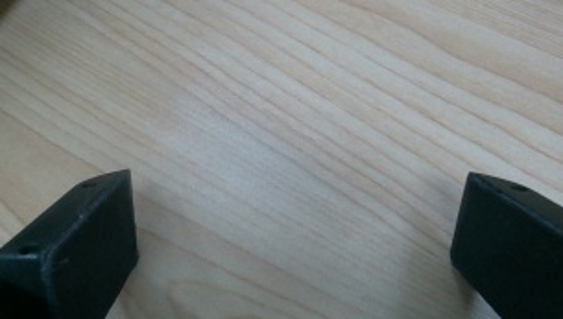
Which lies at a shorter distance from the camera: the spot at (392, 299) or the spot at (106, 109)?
spot at (392, 299)

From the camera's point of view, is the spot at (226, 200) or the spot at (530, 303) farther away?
spot at (226, 200)

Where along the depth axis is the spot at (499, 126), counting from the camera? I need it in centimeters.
12.4

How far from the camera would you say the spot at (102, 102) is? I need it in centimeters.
12.1

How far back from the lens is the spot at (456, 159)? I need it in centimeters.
11.7

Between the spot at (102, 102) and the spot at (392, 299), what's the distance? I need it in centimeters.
10.0

